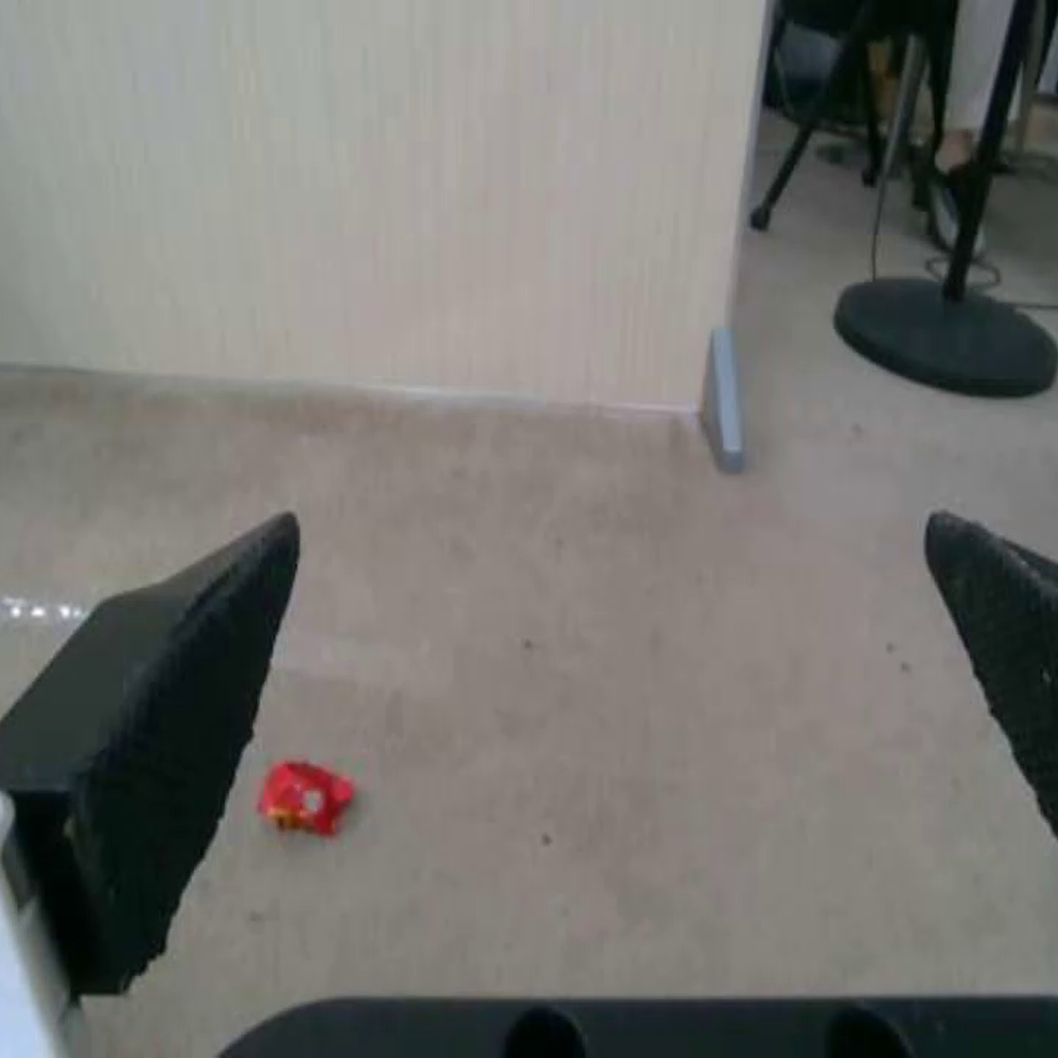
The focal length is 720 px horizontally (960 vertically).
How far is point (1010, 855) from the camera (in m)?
0.571
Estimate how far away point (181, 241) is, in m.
1.029
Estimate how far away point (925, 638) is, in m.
0.760
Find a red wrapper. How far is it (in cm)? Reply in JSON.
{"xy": [306, 795], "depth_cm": 56.5}
